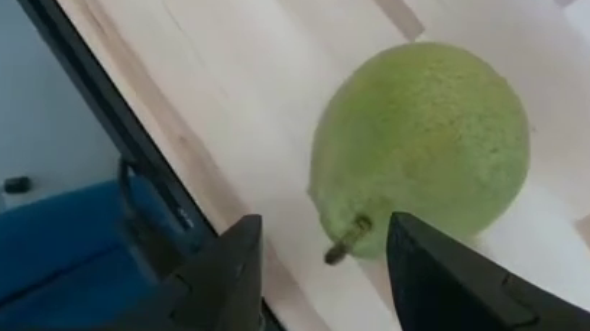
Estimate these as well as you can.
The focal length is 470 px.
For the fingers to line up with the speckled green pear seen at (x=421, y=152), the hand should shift 2.9 cm right.
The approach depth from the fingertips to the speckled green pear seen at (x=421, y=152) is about 3.1 cm.
